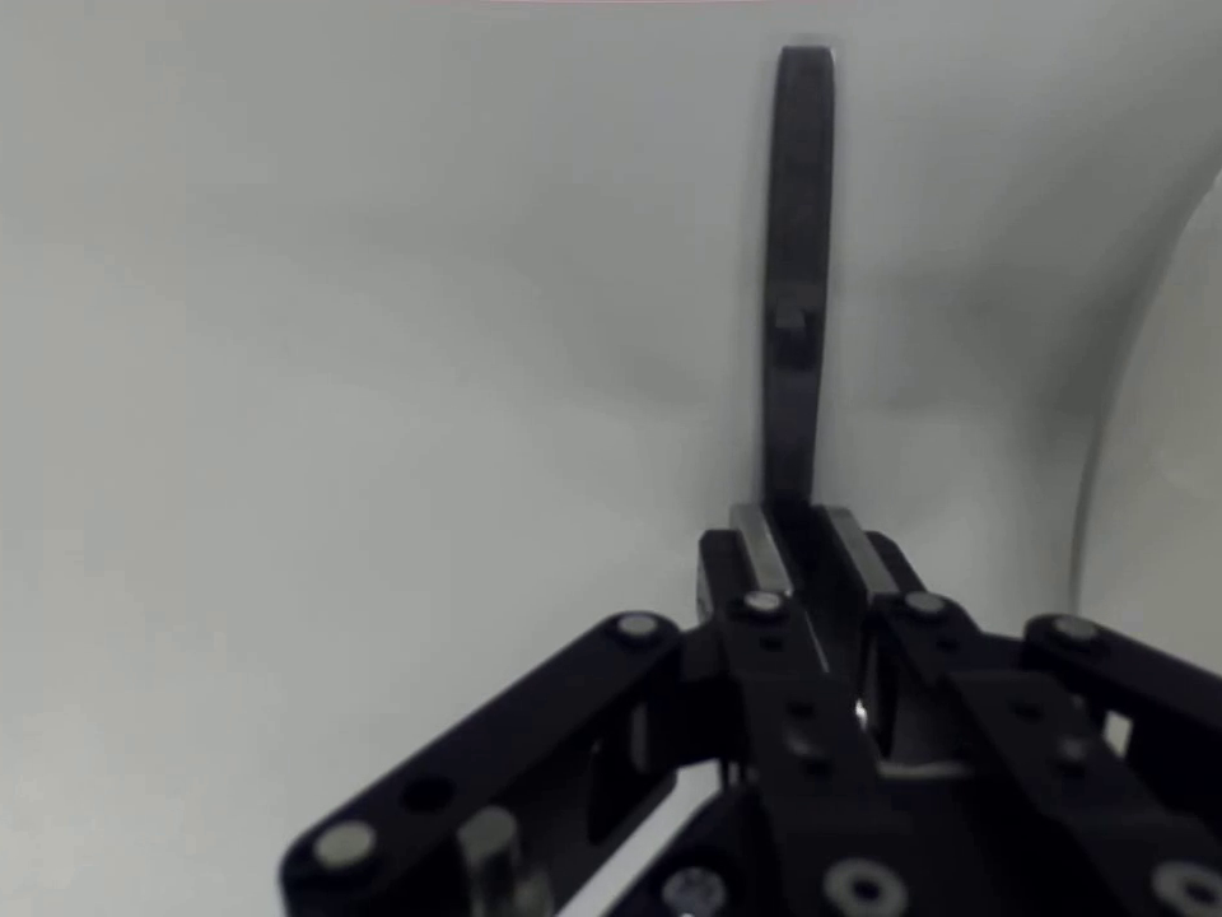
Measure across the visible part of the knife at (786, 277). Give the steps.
Real size ≈ 1.2 cm
Opposite edges: (764, 276), (827, 279)
Apparent size = sqrt((827 - 764)^2 + (279 - 276)^2) = 63 px
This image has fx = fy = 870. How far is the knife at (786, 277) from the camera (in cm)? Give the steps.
Depth = focal length * real size / apparent size = 870 * 1.2 / 63 = 16.6 cm
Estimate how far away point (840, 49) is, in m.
0.156
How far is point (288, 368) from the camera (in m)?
0.169
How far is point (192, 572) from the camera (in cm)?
17.7
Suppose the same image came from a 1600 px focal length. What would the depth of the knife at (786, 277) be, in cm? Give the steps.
Depth = focal length * real size / apparent size = 1600 * 1.2 / 63 = 30.5 cm
